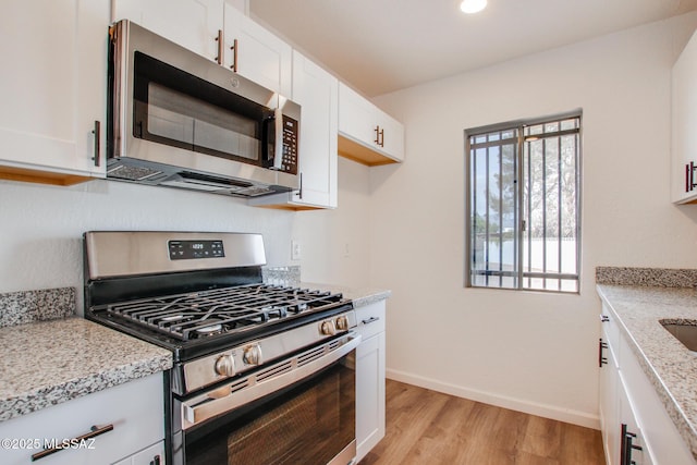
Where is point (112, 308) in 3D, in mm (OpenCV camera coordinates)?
(-838, 271, 1249)

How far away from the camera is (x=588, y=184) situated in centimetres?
224

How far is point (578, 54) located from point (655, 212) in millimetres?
1105

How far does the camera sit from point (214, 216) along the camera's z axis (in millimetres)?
1757

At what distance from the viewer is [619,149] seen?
216 centimetres

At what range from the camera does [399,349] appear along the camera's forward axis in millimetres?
2959

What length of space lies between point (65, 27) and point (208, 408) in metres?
1.14

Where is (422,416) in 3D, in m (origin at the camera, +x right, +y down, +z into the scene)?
(0.49, 1.23, 2.35)

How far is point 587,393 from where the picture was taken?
2229mm

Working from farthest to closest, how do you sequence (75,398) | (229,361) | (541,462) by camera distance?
(541,462) > (229,361) > (75,398)

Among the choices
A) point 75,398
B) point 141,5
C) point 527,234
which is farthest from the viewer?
point 527,234

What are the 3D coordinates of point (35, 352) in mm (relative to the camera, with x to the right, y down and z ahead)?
(-769, 294, 863)

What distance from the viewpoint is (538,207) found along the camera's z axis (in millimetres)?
2500

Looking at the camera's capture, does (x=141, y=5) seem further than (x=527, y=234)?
No

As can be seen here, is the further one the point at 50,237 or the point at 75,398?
the point at 50,237

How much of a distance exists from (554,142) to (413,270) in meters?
1.39

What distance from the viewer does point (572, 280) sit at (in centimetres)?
240

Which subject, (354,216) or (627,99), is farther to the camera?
(354,216)

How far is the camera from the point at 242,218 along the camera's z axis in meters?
1.91

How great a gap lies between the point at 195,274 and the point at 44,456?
0.95 m

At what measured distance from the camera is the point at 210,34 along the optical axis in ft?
4.54

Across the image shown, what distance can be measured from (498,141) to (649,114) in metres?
0.87

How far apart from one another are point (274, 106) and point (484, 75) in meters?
1.80
